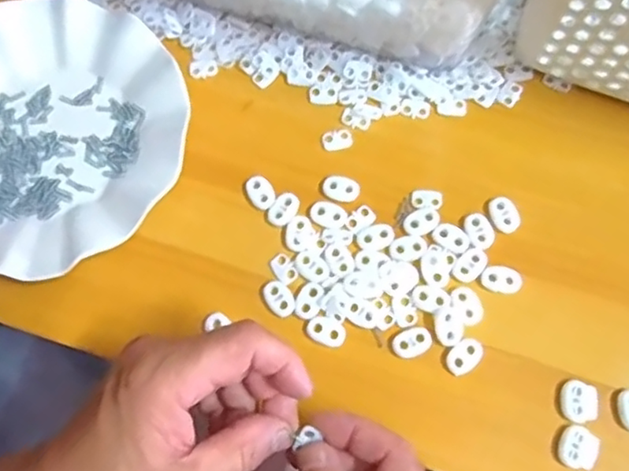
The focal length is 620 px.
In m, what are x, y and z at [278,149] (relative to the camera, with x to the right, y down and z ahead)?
(-0.023, -0.056, 0.406)

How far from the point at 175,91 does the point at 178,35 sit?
0.058 m

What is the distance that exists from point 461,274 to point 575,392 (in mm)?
90

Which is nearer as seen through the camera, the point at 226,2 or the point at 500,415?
the point at 500,415

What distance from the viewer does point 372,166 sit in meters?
0.397

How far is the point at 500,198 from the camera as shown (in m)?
0.383

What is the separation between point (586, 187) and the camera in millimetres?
387

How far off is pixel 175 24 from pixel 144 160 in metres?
0.105

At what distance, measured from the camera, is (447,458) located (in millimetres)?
341

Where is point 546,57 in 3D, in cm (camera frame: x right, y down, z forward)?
(14.5, -11.1, 39.0)

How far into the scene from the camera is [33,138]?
0.408m

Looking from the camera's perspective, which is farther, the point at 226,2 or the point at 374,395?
the point at 226,2

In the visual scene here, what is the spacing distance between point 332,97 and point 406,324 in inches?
6.16

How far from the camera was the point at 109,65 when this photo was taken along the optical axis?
416 mm

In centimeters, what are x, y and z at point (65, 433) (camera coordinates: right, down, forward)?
(-11.1, 8.8, 27.8)

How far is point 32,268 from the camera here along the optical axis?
0.364m

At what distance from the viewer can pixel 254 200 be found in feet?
1.283

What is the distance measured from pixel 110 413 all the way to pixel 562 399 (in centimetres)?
24.1

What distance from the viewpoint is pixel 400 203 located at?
389mm

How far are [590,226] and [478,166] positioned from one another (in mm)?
76
